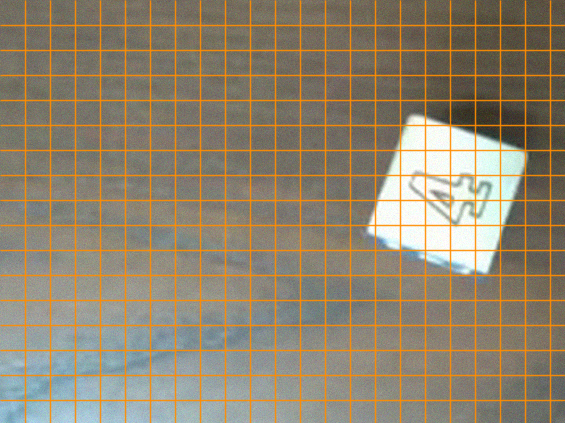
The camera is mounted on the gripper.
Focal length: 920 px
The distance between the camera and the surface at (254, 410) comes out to 10 in.
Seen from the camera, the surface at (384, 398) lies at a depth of 9 in.
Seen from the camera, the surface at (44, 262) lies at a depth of 10 in.
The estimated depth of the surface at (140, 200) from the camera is 10 in.
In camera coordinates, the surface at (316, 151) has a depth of 10 in.
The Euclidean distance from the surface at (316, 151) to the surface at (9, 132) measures 3 in.
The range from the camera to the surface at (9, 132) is 10 in.
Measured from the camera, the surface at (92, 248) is 10 in away.
